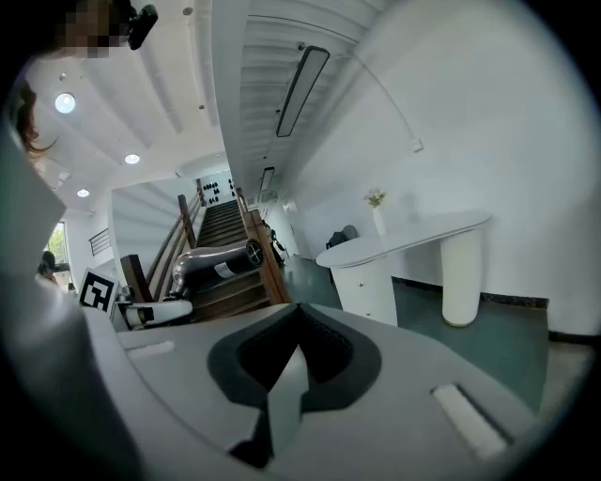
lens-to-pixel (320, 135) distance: 1.8 m
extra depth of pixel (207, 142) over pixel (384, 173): 2.4 m
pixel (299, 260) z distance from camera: 4.4 m
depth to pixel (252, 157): 2.5 m
